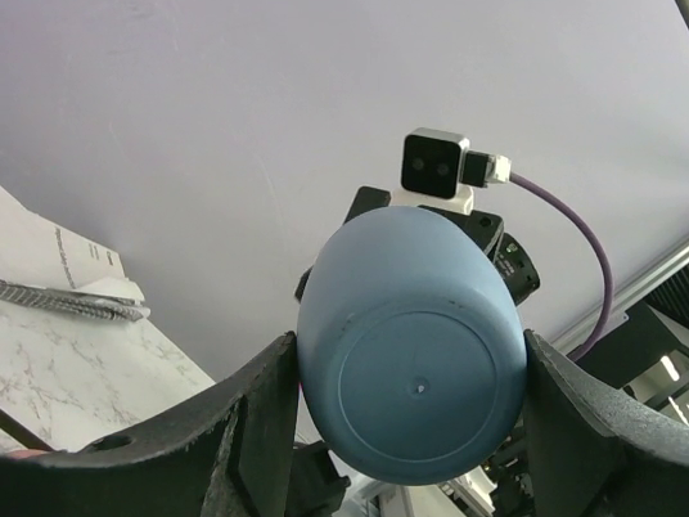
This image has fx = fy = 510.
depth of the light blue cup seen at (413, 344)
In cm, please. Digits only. 11.5
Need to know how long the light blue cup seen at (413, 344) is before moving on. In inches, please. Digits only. 3.0
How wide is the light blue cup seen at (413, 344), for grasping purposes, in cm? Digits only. 5.4
